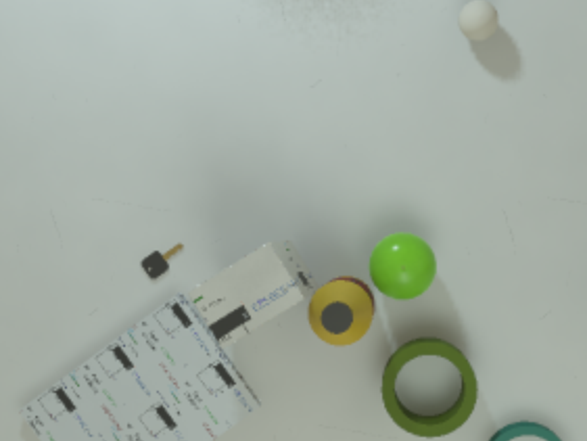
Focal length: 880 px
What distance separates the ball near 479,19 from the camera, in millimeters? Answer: Roughly 935 millimeters.
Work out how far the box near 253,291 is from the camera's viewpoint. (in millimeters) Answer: Roughly 825 millimeters.
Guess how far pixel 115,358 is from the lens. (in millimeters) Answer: Roughly 1001 millimeters.
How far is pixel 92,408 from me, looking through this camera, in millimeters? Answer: Roughly 1003 millimeters.
